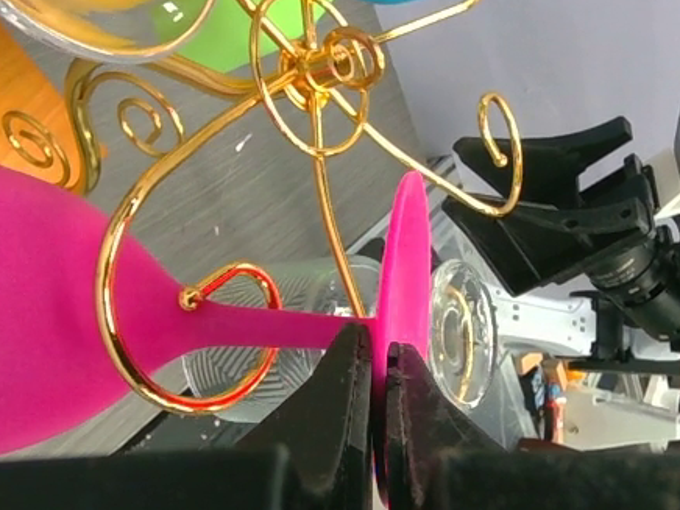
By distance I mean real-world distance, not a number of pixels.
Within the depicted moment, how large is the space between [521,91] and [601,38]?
11.2cm

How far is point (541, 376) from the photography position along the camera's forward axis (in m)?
1.057

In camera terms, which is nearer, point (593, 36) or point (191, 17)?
point (191, 17)

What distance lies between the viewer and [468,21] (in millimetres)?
791

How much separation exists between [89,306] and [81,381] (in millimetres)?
18

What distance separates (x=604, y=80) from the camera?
737 millimetres

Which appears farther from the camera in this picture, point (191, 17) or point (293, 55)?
point (293, 55)

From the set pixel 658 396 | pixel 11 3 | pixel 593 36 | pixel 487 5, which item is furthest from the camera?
pixel 658 396

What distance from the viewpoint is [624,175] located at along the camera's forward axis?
1.455 feet

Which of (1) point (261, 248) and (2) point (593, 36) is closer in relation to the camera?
(1) point (261, 248)

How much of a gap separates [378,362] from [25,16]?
3.40 inches

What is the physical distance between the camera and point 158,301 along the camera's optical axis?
16.3 centimetres

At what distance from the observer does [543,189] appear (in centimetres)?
48.3

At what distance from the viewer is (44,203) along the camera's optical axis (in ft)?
0.549

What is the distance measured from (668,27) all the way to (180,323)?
27.03 inches

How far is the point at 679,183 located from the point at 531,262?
10.5cm

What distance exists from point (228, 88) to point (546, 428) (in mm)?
949

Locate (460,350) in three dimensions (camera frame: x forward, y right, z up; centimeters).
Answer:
(24.6, 4.5, -3.5)

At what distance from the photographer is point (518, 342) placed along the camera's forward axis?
2.226 ft

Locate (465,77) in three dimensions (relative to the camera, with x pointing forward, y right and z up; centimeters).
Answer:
(82.8, 15.7, 22.1)

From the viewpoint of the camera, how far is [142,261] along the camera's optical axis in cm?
16.8

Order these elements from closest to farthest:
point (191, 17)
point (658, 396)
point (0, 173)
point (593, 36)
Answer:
point (191, 17), point (0, 173), point (593, 36), point (658, 396)

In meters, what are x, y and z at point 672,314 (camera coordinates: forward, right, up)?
(0.457, 0.236, -0.042)
